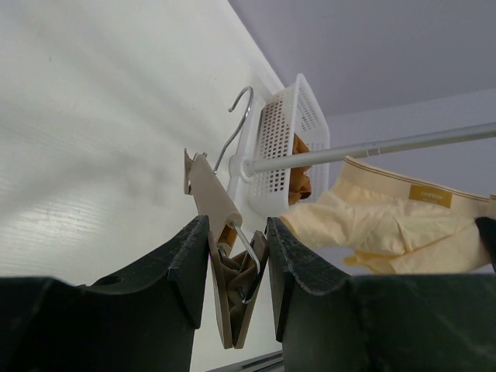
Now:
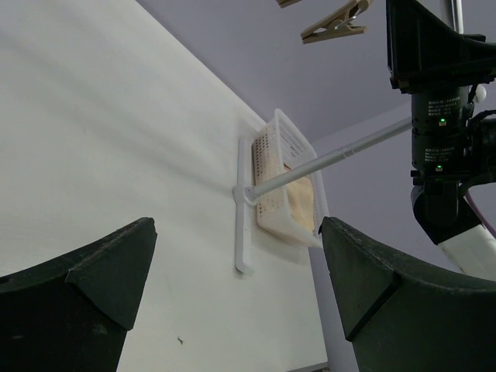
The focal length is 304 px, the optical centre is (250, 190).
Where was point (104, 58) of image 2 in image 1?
out of view
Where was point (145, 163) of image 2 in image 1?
[128, 115]
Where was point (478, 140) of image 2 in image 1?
moved
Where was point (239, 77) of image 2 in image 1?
[265, 24]
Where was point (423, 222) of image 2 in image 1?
moved
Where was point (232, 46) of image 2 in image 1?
out of view
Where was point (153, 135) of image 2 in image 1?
[145, 79]
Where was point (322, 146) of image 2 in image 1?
[337, 124]
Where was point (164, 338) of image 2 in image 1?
hidden
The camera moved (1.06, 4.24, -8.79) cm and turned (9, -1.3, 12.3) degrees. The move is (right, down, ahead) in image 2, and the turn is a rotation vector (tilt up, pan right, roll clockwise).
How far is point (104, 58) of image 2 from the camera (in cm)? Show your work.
Match in image 1: out of view, so can't triangulate
Estimated depth ≈ 48.5 cm
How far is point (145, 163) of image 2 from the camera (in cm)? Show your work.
Match in image 1: (128, 115)
Lens distortion: small
With the camera's turn undone = (128, 115) rotated by (-9, 1.3, -12.3) degrees = (130, 190)
Shift in y = 190 - 163 = 27 px
Pixels from centre = 190 - 190 = 0 px
Depth = (focal length · move down - pixels from centre · move ahead) / shift = (304 · 4.24 - 0 · (-8.79)) / 27 = (1288.96 - 0) / 27 = 1288.96 / 27 = 47.7 cm
